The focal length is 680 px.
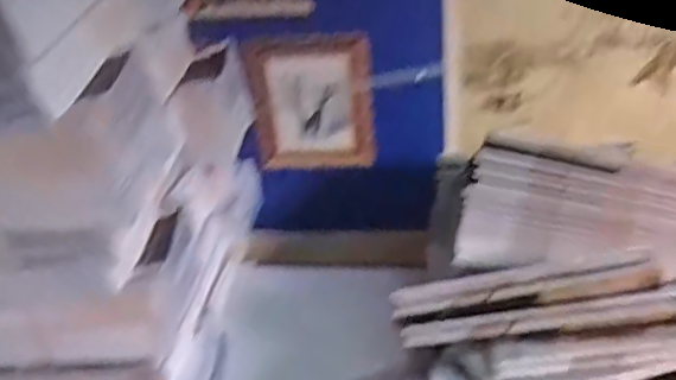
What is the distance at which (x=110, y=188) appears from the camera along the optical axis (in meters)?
0.444

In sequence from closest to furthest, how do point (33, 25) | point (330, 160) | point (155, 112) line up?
point (33, 25)
point (155, 112)
point (330, 160)

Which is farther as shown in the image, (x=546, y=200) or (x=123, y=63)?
(x=546, y=200)

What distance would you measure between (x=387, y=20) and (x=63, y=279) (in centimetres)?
36.9

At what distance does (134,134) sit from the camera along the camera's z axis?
46.2 centimetres

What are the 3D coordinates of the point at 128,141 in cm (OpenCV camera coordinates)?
(-13.9, -3.2, 45.5)

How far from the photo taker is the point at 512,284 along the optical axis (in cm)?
46.6

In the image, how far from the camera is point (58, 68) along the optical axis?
0.418 meters

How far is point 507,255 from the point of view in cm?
52.5

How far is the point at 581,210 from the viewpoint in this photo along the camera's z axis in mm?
522

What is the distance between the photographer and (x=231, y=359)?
61.3 cm

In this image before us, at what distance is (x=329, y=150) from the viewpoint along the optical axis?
724 millimetres

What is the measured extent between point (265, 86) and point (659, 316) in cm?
42.0

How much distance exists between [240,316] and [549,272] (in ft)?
1.000

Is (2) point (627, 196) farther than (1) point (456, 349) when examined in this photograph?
Yes

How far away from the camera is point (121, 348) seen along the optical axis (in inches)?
19.21

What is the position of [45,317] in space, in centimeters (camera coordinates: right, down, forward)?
(-20.8, 9.1, 48.6)

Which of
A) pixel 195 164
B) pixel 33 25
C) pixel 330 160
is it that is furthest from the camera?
pixel 330 160

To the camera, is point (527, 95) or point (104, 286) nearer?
point (104, 286)

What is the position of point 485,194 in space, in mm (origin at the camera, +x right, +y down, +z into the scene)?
(113, 3, 523)

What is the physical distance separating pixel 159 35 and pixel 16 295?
0.760ft

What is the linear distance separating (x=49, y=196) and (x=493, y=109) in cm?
42.9

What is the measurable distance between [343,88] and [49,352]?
36.2 centimetres
